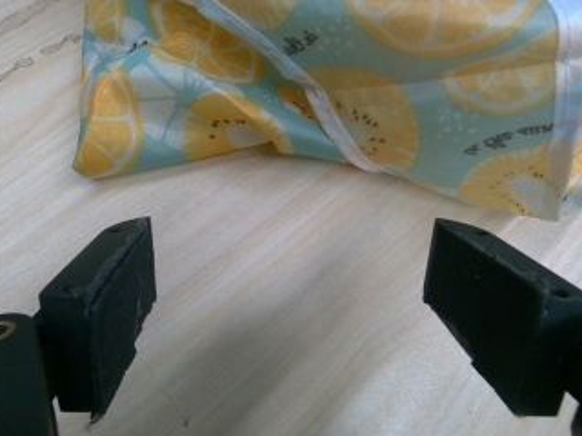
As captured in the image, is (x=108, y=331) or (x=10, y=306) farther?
(x=10, y=306)

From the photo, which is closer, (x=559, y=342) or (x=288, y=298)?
(x=559, y=342)

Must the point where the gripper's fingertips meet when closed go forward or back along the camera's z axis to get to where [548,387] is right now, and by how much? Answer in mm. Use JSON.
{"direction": "back", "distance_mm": 41}

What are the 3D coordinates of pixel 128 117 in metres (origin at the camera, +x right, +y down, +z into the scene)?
(-0.056, -0.035, 0.131)

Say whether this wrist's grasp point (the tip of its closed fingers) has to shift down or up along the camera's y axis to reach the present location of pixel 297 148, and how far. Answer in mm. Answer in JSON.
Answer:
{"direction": "up", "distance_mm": 32}

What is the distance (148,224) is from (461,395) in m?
0.12

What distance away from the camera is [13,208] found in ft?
0.44

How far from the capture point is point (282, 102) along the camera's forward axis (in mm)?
139

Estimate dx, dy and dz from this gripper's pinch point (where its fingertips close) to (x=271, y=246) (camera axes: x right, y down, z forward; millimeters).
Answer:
(-7, 3, 31)

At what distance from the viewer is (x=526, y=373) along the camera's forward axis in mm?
73

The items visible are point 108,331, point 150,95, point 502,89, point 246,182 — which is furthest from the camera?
point 246,182

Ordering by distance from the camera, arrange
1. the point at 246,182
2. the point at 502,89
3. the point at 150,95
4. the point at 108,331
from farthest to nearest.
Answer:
the point at 246,182 > the point at 150,95 > the point at 502,89 > the point at 108,331

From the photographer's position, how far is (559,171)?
12.4cm

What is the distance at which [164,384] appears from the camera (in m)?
0.12

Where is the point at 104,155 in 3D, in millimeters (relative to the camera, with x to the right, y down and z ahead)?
(-64, -22, 131)

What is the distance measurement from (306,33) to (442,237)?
6.9cm

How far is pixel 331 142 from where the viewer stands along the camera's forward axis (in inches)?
5.50

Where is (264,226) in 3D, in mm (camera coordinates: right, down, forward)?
(-10, 3, 147)

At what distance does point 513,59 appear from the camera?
0.341ft

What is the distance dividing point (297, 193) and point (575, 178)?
0.341 ft

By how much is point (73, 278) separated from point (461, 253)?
0.08 metres

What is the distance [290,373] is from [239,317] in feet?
0.08

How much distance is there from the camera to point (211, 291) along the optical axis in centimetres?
13.6

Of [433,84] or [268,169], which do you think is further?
[268,169]

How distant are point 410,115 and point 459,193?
4.0cm

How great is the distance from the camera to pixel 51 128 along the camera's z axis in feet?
0.48

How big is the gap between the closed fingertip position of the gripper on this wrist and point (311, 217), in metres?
0.04
